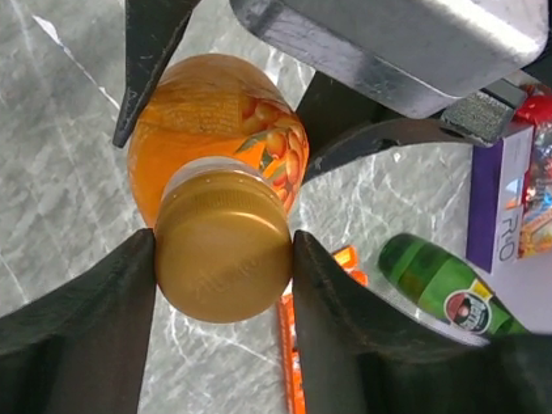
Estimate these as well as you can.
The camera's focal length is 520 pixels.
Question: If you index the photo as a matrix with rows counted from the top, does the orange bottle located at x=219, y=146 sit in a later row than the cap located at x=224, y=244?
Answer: no

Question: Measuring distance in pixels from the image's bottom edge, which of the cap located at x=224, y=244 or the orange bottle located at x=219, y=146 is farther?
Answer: the orange bottle

